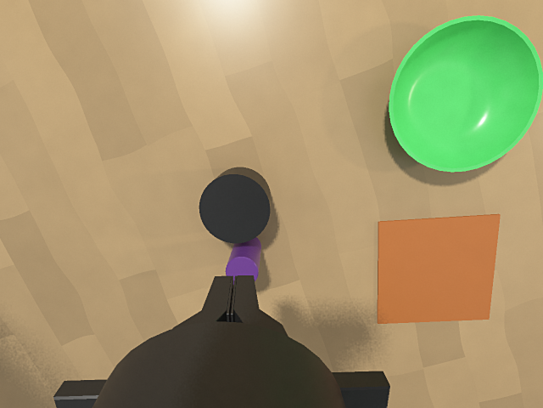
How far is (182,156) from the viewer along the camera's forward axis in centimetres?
28.2

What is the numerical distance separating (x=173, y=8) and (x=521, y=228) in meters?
0.367

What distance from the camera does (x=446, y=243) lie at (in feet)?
0.974

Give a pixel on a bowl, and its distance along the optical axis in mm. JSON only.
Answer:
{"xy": [466, 93], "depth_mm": 264}

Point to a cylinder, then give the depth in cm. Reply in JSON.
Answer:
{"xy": [236, 205], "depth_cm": 24.5}

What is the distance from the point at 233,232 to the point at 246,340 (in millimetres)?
185

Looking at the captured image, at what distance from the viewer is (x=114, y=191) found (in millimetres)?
290

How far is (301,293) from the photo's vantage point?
0.314 meters

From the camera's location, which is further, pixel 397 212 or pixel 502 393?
pixel 502 393

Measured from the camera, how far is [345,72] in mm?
264

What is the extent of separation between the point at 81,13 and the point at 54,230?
0.203 m

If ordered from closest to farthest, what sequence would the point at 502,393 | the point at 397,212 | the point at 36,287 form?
1. the point at 397,212
2. the point at 36,287
3. the point at 502,393

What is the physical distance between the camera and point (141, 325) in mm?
325

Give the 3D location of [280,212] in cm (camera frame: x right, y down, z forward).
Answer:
(0.8, 0.8, 29.4)

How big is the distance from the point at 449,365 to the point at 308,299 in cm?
16.7

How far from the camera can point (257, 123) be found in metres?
0.274

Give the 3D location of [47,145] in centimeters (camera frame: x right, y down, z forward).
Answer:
(-21.1, -5.5, 28.0)

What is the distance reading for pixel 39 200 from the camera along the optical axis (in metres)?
0.293

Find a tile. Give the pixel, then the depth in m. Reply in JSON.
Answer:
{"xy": [436, 269], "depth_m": 0.303}
